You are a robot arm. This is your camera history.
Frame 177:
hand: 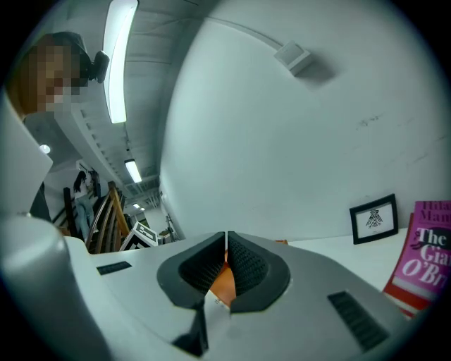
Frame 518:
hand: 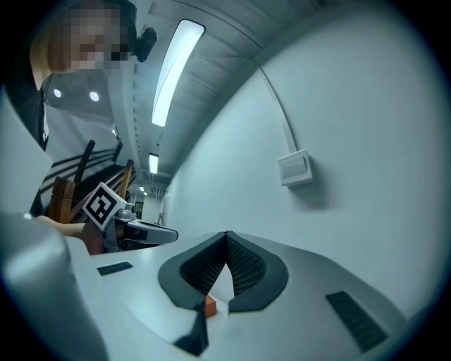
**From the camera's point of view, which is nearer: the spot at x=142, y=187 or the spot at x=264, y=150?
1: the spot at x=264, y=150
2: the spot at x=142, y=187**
1

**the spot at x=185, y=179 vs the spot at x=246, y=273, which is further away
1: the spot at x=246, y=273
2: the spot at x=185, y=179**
2

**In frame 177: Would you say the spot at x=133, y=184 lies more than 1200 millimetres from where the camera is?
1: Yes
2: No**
1

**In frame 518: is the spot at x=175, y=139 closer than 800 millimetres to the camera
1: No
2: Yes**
1

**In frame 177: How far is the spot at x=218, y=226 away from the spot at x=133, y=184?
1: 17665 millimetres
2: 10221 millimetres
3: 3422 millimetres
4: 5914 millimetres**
3

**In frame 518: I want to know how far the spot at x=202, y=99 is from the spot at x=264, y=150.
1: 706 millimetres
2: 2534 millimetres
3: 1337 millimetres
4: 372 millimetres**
3

